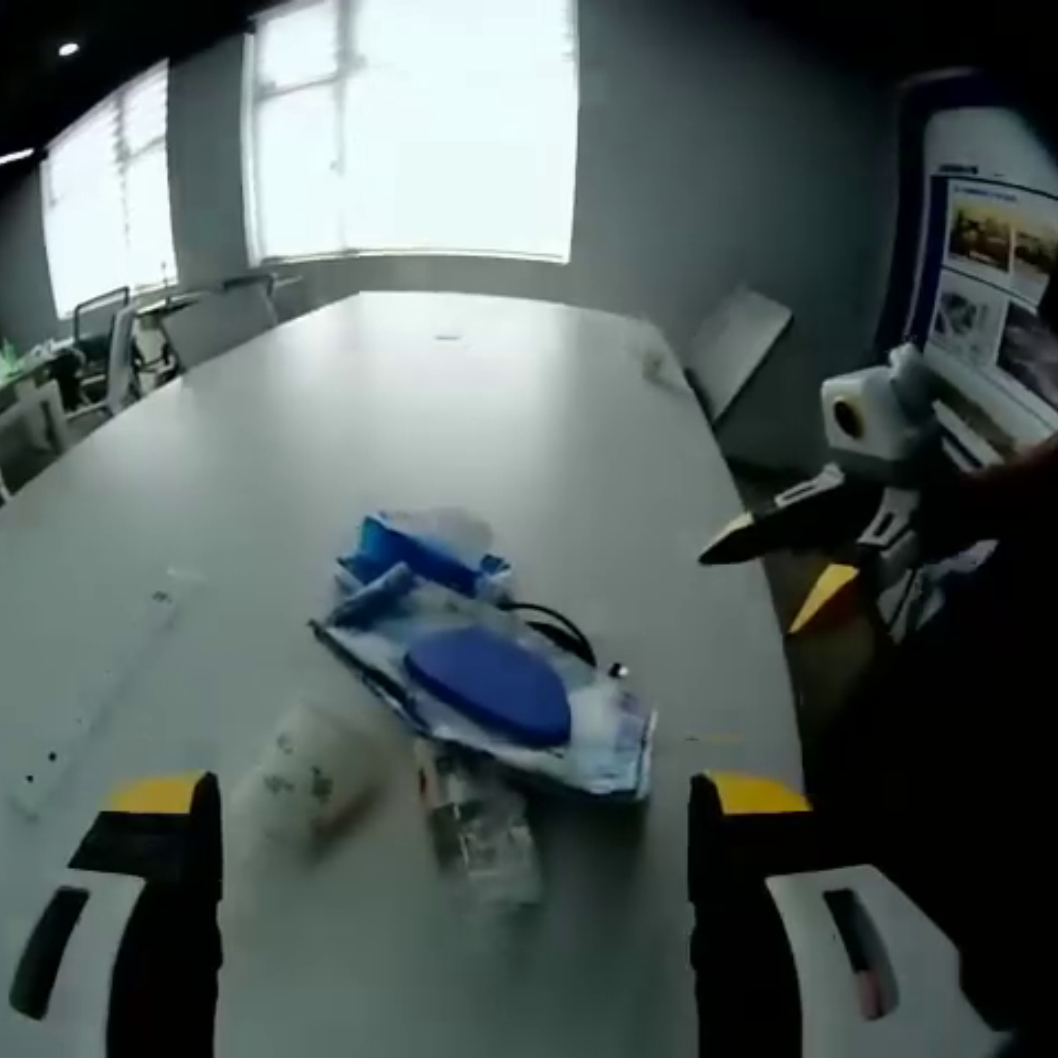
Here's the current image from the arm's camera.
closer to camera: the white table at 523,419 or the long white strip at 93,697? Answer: The long white strip is in front.
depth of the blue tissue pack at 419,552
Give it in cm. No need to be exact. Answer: The blue tissue pack at 419,552 sits about 42 centimeters away.
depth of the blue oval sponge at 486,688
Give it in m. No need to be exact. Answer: I'd say 0.27 meters.
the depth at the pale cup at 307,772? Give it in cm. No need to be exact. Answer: 24 centimeters or so.
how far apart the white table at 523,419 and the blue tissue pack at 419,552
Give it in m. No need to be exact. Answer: roughly 0.35 meters
